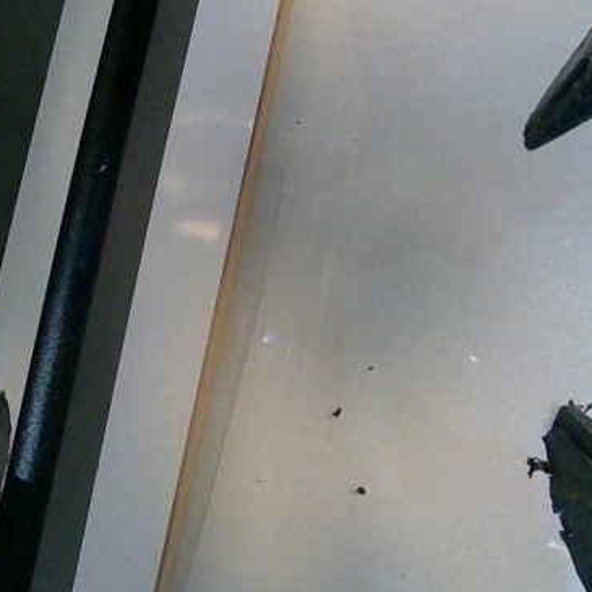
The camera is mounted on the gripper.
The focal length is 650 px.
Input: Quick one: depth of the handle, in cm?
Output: 8.6
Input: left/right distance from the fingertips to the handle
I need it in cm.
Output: 2.7 left
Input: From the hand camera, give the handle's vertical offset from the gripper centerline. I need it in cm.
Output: 3.1 up
